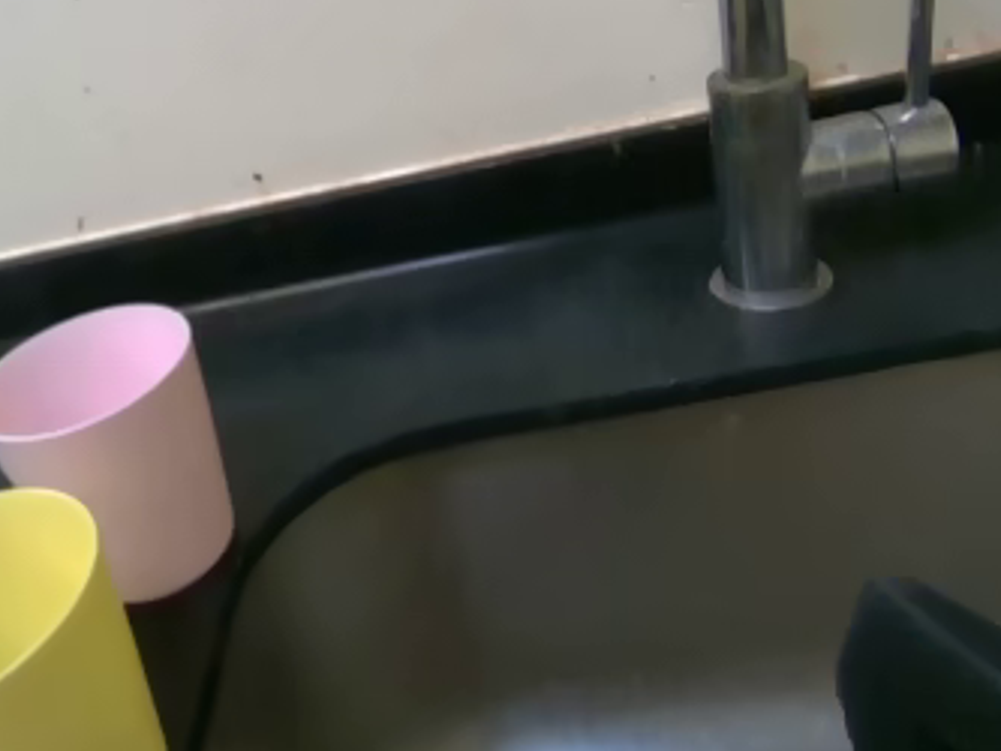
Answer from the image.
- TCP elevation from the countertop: 16.7 cm.
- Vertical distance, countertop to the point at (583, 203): 1.6 cm.
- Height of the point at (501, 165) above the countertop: 4.3 cm.
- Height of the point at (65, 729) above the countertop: 6.3 cm.
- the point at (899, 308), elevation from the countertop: 0.0 cm.
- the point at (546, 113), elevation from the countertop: 6.0 cm.
